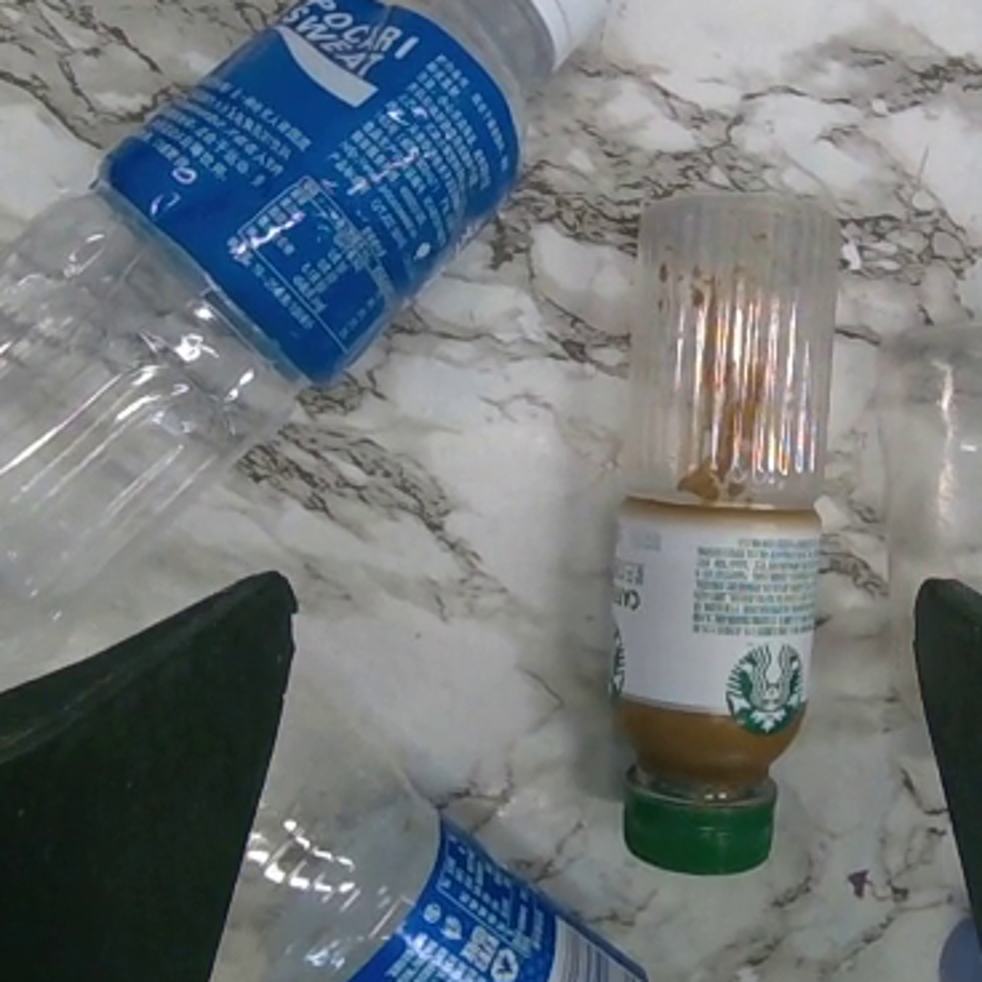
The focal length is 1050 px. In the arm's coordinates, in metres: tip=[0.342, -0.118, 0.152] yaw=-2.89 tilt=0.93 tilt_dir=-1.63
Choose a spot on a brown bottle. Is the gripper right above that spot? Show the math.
Brown bottle: pixel (713, 596)
Going straight down, the gripper lands at: (424, 537)
Error right in the image ≈ 0.061 m
Error up in the image ≈ -0.013 m
Image right, in the arm's axes = (cos(yaw), sin(yaw)) = (cos(-2.89), sin(-2.89)) = (-0.969, -0.249)
Image up, in the arm's axes = (-sin(yaw), cos(yaw)) = (0.249, -0.969)
Move = error right × image right + error up × image up = 0.061 × (-0.969, -0.249) + (-0.013) × (0.249, -0.969) = (-0.062, -0.003) m
New position = tip + move = (0.342, -0.118) + (-0.062, -0.003) = (0.280, -0.121) m
Length of the move = √((-0.062)² + (-0.003)²) = 0.062 m
Lined up (within 0.02 m)? 0.062 ≥ 0.02, so no
